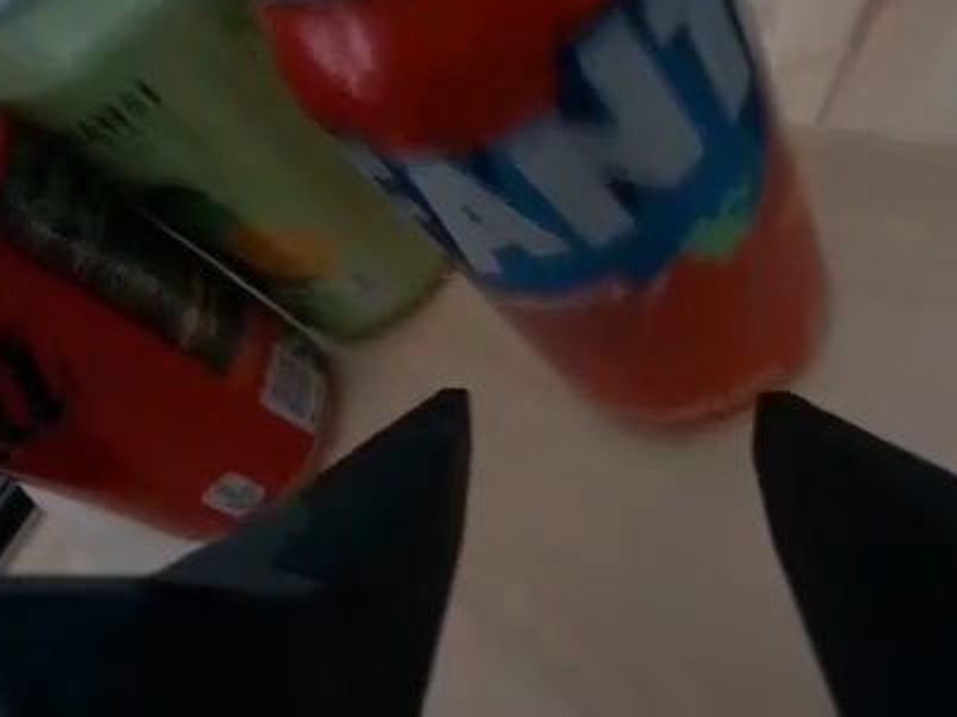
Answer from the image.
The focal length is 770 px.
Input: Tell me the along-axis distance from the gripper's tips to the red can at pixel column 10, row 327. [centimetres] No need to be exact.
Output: approx. 3 cm
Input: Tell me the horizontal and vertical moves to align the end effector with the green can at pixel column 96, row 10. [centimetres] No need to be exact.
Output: left by 10 cm, up by 6 cm
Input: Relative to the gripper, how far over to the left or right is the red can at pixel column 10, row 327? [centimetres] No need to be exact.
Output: left by 11 cm
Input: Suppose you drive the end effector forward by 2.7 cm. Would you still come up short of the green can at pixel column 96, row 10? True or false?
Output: true
